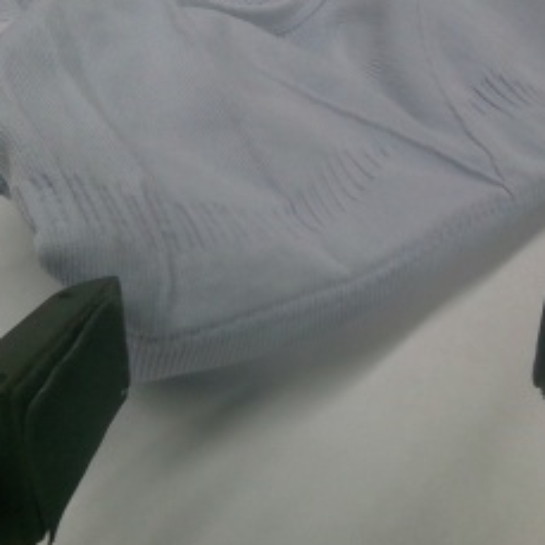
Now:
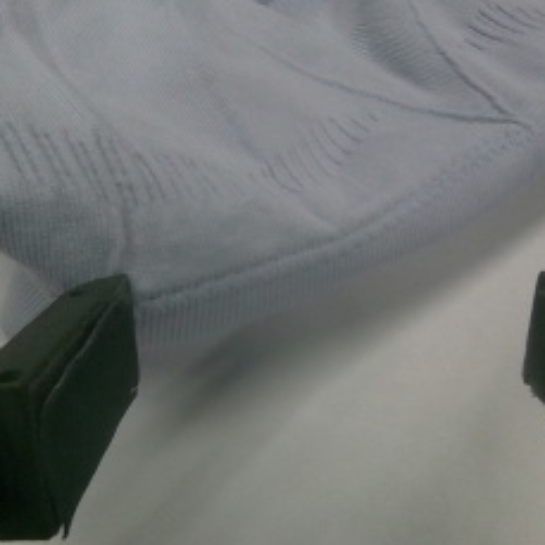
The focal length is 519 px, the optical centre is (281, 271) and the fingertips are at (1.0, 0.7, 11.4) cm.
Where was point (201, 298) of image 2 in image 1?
[233, 333]
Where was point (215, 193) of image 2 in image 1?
[245, 239]
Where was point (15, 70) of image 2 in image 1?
[66, 113]
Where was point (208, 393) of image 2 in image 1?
[220, 417]
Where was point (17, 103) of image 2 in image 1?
[80, 156]
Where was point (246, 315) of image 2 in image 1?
[270, 347]
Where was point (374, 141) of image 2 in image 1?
[386, 179]
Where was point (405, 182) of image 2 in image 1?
[412, 228]
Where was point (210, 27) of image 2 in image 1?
[234, 70]
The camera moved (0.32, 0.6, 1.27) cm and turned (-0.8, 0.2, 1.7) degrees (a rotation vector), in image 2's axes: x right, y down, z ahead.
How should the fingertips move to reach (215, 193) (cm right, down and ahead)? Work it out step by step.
Same point in image 1: (245, 239)
Lens distortion: small
With the camera's turn undone = (245, 239) rotated by (0.8, -0.2, -1.7) degrees = (242, 233)
Parallax in y = 233 − 193 = 40 px
Pixels from centre = 233 − 271 = -38 px
Depth = (focal length × move down − pixels from centre × move ahead) ÷ parallax = (519 × 0.6 − (-38) × 1.27) ÷ 40 = (311.4 − (-48.26)) ÷ 40 = 359.66 ÷ 40 = 9.0 cm
Right of the camera = (x − centre x) × depth ÷ focal length = (215 − 281) × 9.0 ÷ 519 = -1.1 cm
Down from the camera = (y − centre y) × depth ÷ focal length = (193 − 271) × 9.0 ÷ 519 = -1.4 cm
From the fingertips = (right, down, depth) − fingertips = (-1.1, -1.4, 9.0) − (1.0, 0.7, 11.4) = (-2.1, -2.1, -2.4) cm
Between the fingers? no
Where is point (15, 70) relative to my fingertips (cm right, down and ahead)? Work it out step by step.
Same point in image 1: (66, 113)
Lens distortion: small
With the camera's turn undone = (66, 113) rotated by (0.8, -0.2, -1.7) degrees = (58, 111)
Parallax in x = 58 − 15 = 43 px
Pixels from centre = 58 − 281 = -223 px
Depth = (focal length × move right − pixels from centre × move ahead) ÷ parallax = (519 × 0.32 − (-223) × 1.27) ÷ 43 = (166.08 − (-283.21)) ÷ 43 = 449.29 ÷ 43 = 10.4 cm
Right of the camera = (x − centre x) × depth ÷ focal length = (15 − 281) × 10.4 ÷ 519 = -5.3 cm
Down from the camera = (y − centre y) × depth ÷ focal length = (70 − 271) × 10.4 ÷ 519 = -4.0 cm
From the fingertips = (right, down, depth) − fingertips = (-5.3, -4.0, 10.4) − (1.0, 0.7, 11.4) = (-6.3, -4.7, -1.0) cm
Between the fingers? no
